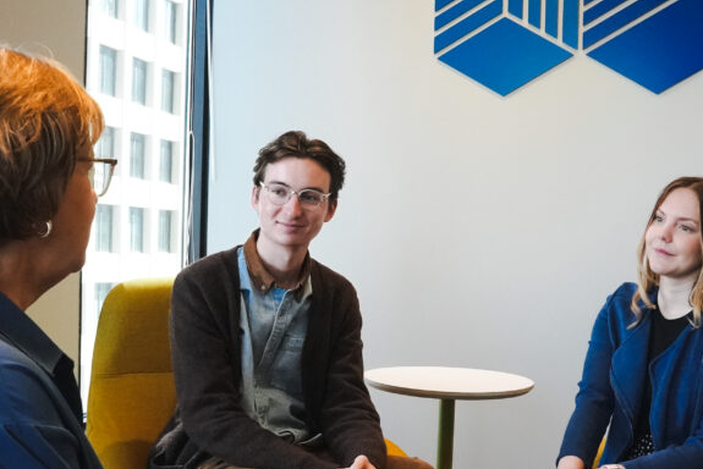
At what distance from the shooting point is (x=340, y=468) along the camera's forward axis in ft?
7.52

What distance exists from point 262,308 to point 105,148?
1298mm

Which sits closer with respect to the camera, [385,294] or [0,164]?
[0,164]

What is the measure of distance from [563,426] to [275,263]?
1568mm

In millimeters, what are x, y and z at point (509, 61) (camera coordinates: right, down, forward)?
(544, -595, 3669)

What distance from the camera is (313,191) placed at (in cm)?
251

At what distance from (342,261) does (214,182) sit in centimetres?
60

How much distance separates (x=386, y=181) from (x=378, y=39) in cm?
51

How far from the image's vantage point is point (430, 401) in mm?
3761

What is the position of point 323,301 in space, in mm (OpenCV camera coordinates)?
(-68, 161, 2539)

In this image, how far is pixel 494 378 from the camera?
3154mm

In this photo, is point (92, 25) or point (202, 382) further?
point (92, 25)

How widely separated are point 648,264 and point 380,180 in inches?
55.9

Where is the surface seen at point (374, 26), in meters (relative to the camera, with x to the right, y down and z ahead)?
(0.08, -0.75, 3.83)

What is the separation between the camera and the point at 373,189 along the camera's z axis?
3.82 m

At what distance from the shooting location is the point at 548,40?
3.64 meters

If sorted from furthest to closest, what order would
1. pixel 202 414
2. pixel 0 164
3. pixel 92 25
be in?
pixel 92 25, pixel 202 414, pixel 0 164

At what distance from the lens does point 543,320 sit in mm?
3632

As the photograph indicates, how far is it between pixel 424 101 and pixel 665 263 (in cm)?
148

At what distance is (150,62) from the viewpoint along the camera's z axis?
381 cm

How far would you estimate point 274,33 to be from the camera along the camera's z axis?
13.0 feet

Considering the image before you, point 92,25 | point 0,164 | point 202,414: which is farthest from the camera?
point 92,25

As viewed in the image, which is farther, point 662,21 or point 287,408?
point 662,21
